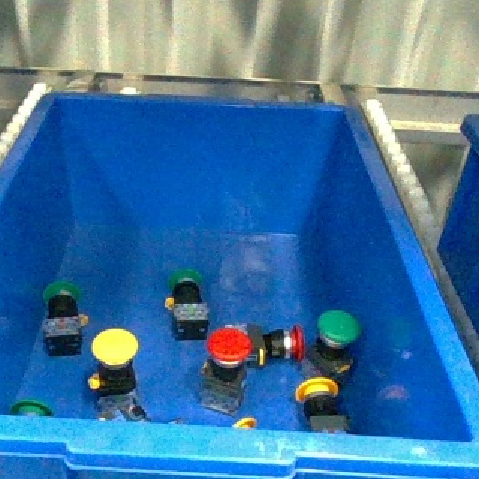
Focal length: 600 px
(1) If the red cap near (228, 348) shifted slightly left in the frame, would the horizontal distance between the red cap near (228, 348) and the yellow cap near (113, 349) shrink?
Solution: yes
(2) Which direction, left or right, would the red cap near (228, 348) need to go to end up on the other side of the yellow cap near (113, 349) as seen by the camera?
Solution: left
